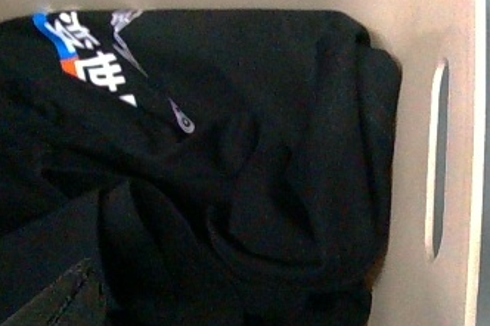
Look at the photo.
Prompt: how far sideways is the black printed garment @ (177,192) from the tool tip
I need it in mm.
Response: Left: 70 mm.

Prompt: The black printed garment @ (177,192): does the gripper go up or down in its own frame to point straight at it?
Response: Down.

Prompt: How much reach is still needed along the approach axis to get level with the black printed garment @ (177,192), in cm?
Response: 21.4 cm.

